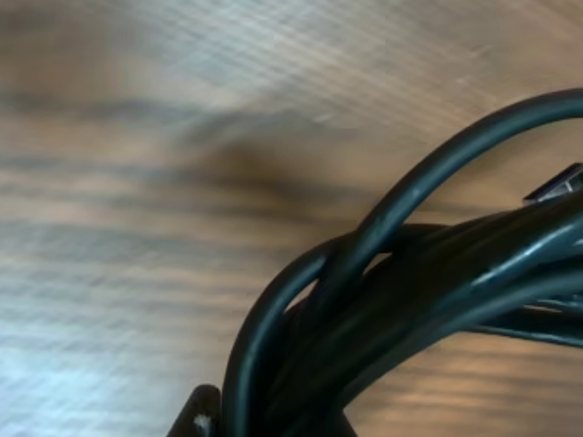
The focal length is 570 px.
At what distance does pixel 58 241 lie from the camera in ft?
0.502

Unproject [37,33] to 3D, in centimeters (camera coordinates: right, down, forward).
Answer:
(-6.3, -4.6, 13.8)

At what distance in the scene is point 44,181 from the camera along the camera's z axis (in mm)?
148

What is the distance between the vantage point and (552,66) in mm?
189

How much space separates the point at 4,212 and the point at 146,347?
5.7 centimetres

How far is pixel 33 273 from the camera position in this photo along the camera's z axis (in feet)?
0.502

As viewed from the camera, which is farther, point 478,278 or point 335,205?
point 335,205

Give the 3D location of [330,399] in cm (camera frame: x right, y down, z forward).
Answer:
(0.5, 2.6, 8.0)

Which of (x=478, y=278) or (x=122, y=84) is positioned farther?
(x=122, y=84)

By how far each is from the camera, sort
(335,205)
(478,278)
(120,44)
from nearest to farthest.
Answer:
(478,278)
(120,44)
(335,205)

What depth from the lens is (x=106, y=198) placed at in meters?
0.154

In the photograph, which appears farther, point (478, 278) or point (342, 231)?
point (342, 231)

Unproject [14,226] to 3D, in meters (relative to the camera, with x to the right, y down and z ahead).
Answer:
(-0.074, 0.002, 0.148)

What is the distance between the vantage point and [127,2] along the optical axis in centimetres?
14.3

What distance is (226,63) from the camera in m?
0.155

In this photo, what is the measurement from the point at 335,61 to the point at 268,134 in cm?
2.9

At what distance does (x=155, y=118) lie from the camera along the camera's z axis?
0.501 feet

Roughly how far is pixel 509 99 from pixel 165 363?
13.9 cm

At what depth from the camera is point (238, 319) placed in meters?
0.177

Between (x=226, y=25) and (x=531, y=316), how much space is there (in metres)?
0.111

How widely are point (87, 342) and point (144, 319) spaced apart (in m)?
0.018

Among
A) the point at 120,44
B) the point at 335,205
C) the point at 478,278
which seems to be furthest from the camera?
the point at 335,205

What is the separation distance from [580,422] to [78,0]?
24.8 cm
